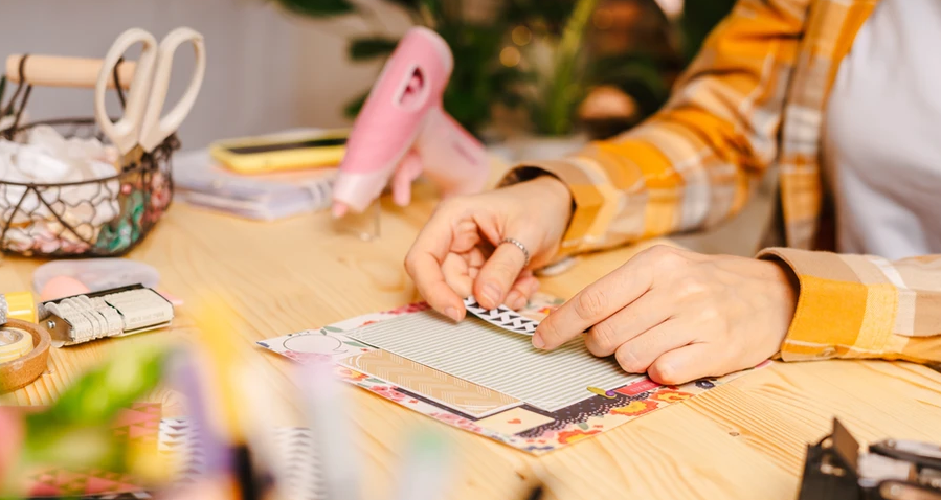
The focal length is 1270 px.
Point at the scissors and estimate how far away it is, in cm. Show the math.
Position in the image: (148, 91)
Opposite edges: (125, 163), (174, 29)
Apparent size = sqrt((174 - 125)**2 + (163 - 29)**2) = 143 px
Real size ~ 10.4 cm
Depth = focal length * real size / apparent size = 1270 * 10.4 / 143 = 92.4 cm
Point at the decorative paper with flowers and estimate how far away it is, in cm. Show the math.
Position in the image: (480, 399)
Opposite edges: (263, 344), (740, 373)
Apparent size = sqrt((740 - 263)**2 + (373 - 344)**2) = 478 px
Real size ~ 27.7 cm
Depth = focal length * real size / apparent size = 1270 * 27.7 / 478 = 73.6 cm
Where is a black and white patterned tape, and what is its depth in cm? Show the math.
Position in the image: (501, 317)
Opposite edges: (464, 303), (535, 330)
Apparent size = sqrt((535 - 464)**2 + (330 - 303)**2) = 76 px
Real size ~ 5.0 cm
Depth = focal length * real size / apparent size = 1270 * 5.0 / 76 = 83.6 cm
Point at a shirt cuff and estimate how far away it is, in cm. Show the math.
Position in the image: (832, 309)
Opposite edges: (779, 248), (875, 357)
Apparent size = sqrt((875 - 779)**2 + (357 - 248)**2) = 145 px
Real size ~ 9.2 cm
Depth = focal length * real size / apparent size = 1270 * 9.2 / 145 = 80.6 cm
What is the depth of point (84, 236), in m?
0.890
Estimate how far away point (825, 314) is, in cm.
79.9
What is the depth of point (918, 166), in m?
0.963
